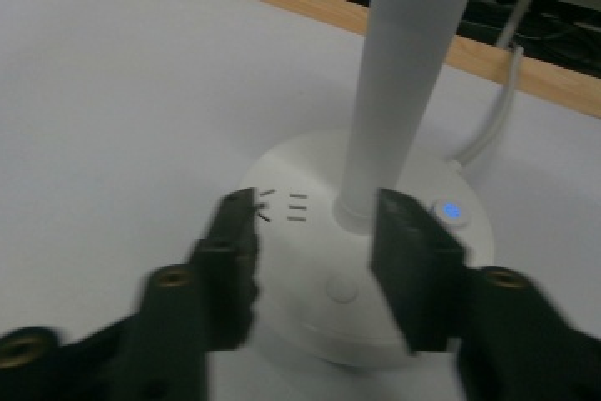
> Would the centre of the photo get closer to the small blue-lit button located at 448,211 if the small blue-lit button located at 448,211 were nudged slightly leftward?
Yes
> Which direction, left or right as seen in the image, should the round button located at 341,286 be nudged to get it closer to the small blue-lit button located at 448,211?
Right
